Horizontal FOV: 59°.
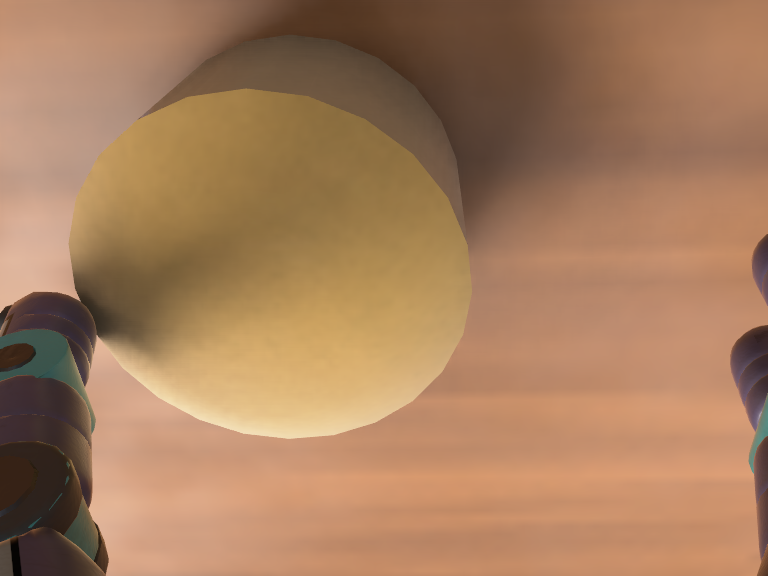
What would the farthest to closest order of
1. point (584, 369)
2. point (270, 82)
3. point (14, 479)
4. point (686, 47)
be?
point (584, 369) > point (686, 47) > point (270, 82) > point (14, 479)

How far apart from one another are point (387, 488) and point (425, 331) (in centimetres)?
9.9

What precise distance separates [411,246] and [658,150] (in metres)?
0.069

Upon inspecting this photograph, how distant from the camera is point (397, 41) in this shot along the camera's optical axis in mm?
135

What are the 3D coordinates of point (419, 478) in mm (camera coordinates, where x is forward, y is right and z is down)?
(198, 10, 55)

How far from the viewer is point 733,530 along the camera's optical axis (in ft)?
0.667

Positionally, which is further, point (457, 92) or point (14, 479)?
point (457, 92)

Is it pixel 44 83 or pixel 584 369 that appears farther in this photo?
pixel 584 369

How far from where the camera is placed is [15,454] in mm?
82

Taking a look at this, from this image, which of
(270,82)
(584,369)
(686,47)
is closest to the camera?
(270,82)

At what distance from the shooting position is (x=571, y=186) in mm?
149

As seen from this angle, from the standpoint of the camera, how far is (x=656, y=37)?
0.133 meters

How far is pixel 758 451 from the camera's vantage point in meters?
0.098

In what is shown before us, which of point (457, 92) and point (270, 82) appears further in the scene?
point (457, 92)

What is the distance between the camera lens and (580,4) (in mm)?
130

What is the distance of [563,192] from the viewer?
150 millimetres

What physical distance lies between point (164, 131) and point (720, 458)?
0.168 meters

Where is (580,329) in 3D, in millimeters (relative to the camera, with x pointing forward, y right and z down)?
(169, 49, 10)

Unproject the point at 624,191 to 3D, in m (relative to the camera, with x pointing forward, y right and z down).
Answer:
(0.149, 0.053, -0.021)

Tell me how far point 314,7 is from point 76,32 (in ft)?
0.159

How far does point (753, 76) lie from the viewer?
13.6cm

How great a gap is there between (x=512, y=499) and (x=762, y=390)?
0.352 feet

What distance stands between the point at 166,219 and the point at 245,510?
0.131 meters
